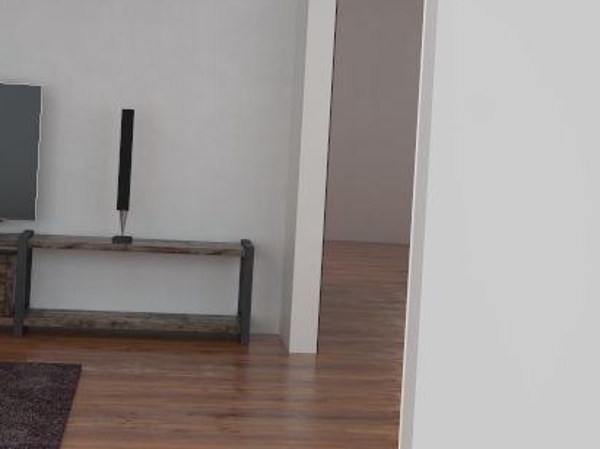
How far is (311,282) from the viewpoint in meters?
6.52

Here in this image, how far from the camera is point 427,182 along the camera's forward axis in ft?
6.64

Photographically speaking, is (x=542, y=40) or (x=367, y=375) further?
(x=367, y=375)

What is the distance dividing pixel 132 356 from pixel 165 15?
6.09 feet

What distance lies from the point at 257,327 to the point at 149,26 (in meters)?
1.72

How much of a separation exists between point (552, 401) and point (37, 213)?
16.8ft

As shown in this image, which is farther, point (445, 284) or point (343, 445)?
point (343, 445)

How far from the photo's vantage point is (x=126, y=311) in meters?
6.97

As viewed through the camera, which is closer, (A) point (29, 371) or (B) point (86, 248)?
(A) point (29, 371)

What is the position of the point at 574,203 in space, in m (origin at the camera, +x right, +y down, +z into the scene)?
(0.44, -0.03, 2.05)

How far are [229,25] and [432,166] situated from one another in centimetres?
501

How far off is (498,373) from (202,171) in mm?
4991

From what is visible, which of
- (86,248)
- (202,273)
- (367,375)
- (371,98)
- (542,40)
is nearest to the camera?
(542,40)

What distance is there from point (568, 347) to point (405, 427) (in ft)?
0.96

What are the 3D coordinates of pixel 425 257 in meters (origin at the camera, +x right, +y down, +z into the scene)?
(0.20, 0.05, 2.03)

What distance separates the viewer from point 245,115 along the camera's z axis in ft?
22.8

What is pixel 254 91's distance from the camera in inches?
273

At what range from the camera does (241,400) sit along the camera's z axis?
5400 millimetres

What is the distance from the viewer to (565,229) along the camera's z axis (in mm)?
2051

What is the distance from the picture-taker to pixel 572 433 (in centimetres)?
208

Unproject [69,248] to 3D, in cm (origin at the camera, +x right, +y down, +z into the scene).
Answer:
(-116, 12, 656)

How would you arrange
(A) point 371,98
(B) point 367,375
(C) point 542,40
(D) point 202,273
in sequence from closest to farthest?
(C) point 542,40 → (B) point 367,375 → (D) point 202,273 → (A) point 371,98

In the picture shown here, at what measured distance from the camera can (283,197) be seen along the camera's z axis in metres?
7.01
